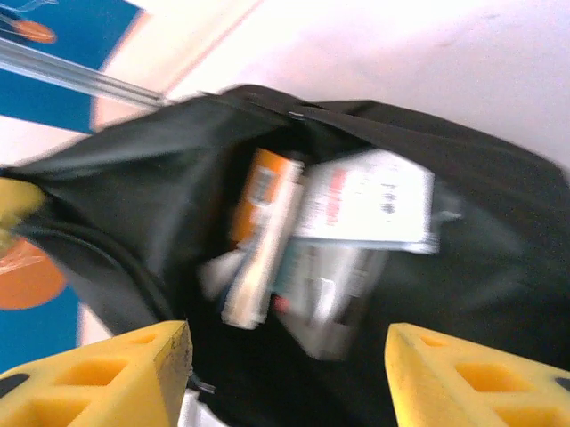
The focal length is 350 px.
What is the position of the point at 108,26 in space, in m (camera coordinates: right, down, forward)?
(-0.335, -0.359, 0.663)

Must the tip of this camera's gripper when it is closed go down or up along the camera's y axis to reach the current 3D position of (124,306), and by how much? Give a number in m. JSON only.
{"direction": "down", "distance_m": 0.035}

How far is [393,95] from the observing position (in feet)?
1.224

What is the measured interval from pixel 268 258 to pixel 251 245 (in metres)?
0.021

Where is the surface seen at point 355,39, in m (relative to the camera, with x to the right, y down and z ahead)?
(0.087, -0.210, 0.419)

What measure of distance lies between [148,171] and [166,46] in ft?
1.877

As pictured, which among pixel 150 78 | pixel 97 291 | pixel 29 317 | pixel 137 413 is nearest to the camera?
pixel 137 413

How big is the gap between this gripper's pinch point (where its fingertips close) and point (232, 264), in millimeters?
223

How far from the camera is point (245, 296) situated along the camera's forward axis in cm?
29.6

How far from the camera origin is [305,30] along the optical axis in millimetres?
489

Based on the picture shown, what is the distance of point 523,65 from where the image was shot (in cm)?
28.5

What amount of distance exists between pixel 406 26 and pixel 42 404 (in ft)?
1.391

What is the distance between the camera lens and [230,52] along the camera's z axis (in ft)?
2.093

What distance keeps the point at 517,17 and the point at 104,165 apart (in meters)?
0.357

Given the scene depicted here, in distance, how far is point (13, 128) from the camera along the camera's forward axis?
698 mm

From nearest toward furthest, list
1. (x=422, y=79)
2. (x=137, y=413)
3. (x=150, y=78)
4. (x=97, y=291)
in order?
1. (x=137, y=413)
2. (x=97, y=291)
3. (x=422, y=79)
4. (x=150, y=78)

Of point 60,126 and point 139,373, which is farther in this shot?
point 60,126

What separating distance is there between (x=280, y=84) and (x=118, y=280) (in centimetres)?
37.5

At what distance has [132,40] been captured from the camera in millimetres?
704

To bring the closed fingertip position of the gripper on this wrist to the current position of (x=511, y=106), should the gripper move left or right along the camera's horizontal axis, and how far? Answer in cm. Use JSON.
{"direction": "right", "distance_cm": 18.8}

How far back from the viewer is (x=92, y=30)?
2.207 feet

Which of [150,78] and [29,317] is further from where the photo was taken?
[150,78]

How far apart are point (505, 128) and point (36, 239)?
37.8 cm

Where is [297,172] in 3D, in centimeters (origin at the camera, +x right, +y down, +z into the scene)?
(1.2, -3.6, 30.5)

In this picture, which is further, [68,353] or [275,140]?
[275,140]

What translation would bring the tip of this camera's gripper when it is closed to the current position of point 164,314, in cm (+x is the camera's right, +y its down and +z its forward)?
(-9.0, 4.1, 16.5)

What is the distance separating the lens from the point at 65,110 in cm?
77.1
